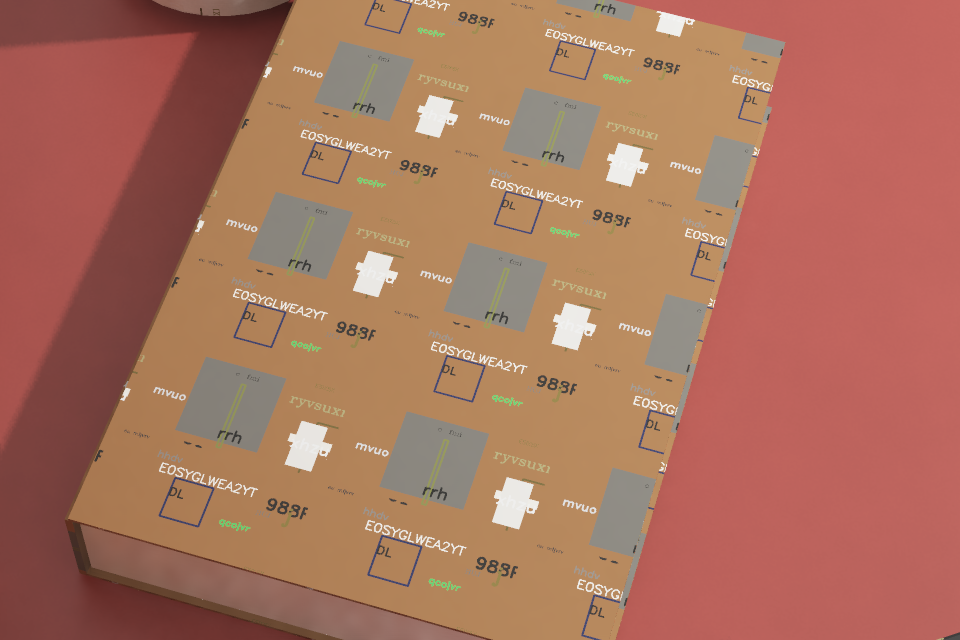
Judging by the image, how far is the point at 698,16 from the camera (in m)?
0.68

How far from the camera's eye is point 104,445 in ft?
1.87

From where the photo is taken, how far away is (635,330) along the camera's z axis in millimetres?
590

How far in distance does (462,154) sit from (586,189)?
34 millimetres

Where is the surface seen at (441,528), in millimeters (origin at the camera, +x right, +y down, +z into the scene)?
(-9, 49, 560)

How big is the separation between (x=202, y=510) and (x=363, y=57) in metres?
0.14

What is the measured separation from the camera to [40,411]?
23.97 inches

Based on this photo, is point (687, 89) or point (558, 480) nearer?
point (558, 480)

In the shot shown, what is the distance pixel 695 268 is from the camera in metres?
0.60

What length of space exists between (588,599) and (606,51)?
0.16m

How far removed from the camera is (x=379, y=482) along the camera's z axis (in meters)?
0.57

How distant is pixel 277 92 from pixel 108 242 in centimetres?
6.2

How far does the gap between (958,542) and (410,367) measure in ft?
0.47

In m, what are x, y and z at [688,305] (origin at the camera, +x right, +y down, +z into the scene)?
(0.052, -0.004, 0.594)

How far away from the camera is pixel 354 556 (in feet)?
1.82

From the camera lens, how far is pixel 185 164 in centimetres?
65.1

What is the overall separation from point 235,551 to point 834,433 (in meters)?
0.16

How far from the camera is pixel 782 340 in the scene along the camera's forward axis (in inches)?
24.60

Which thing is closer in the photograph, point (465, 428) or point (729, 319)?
point (465, 428)

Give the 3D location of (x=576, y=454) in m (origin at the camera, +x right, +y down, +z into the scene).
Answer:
(0.023, 0.032, 0.571)

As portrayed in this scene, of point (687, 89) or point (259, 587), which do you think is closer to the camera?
point (259, 587)
